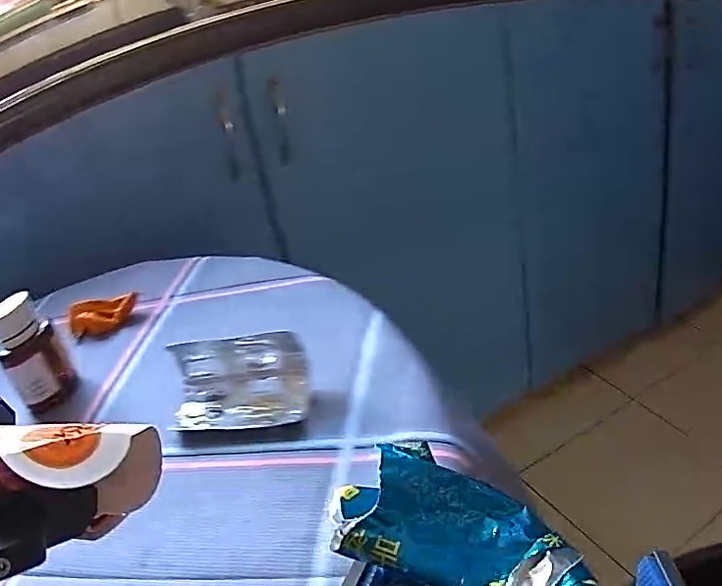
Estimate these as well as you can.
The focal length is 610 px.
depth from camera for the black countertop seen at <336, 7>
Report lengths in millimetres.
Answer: ~681 millimeters.
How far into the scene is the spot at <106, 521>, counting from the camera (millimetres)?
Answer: ~143 millimeters.
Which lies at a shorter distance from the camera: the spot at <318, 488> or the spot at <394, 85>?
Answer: The spot at <318, 488>.
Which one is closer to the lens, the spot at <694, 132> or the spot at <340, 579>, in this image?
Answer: The spot at <340, 579>.
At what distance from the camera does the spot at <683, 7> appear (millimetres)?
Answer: ~888 millimeters.
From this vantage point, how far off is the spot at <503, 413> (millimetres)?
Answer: ~1108 millimeters.
